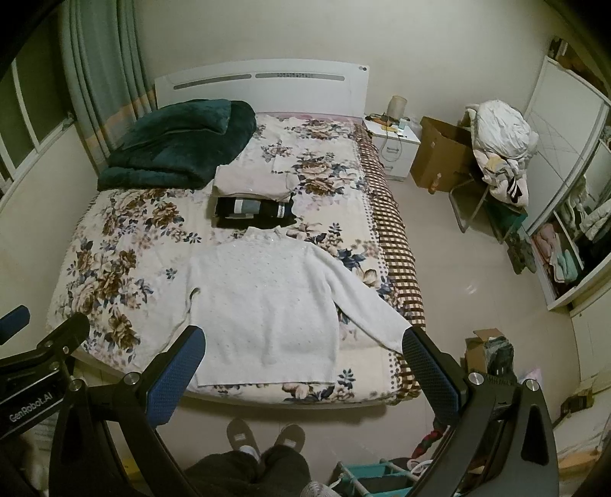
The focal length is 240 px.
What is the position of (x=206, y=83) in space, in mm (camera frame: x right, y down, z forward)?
(-786, -1447, 1405)

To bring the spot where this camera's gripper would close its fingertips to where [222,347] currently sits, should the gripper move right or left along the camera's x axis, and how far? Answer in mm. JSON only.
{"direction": "left", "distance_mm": 251}

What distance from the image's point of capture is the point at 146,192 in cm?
103.5

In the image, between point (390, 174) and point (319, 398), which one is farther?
point (390, 174)

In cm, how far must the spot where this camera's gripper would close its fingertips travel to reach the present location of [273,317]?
61.6

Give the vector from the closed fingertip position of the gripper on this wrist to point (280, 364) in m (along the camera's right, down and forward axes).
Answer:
(-0.064, 0.284, 0.535)

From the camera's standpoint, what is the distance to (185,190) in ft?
3.44

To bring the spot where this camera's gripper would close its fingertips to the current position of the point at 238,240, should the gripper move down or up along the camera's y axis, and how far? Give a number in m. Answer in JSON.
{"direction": "up", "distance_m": 0.111}

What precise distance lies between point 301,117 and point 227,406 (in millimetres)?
1956

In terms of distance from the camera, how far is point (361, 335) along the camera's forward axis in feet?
2.35

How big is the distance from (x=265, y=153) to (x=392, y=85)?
1.31m

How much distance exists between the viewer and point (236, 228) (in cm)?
93.5

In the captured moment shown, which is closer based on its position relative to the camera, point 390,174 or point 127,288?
point 127,288

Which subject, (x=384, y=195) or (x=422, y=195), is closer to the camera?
(x=384, y=195)

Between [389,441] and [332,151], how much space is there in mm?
1642

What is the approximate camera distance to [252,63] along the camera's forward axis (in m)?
1.31

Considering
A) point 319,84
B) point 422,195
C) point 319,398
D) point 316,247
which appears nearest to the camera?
point 319,398

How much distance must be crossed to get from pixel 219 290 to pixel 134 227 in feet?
1.94

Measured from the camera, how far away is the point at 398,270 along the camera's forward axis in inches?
33.62

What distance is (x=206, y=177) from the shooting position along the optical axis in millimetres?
1026

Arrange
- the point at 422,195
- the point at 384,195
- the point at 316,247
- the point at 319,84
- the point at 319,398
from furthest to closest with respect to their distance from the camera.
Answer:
the point at 422,195
the point at 319,84
the point at 384,195
the point at 316,247
the point at 319,398

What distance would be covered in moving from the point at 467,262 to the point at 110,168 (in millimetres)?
2603

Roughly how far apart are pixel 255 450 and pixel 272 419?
0.19 m

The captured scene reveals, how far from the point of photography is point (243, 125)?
129.1 cm

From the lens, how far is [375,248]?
35.34 inches

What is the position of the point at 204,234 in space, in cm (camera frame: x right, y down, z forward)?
(-40.6, -10.6, 91.5)

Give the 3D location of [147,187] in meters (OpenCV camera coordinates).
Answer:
(-0.857, -0.399, 1.052)
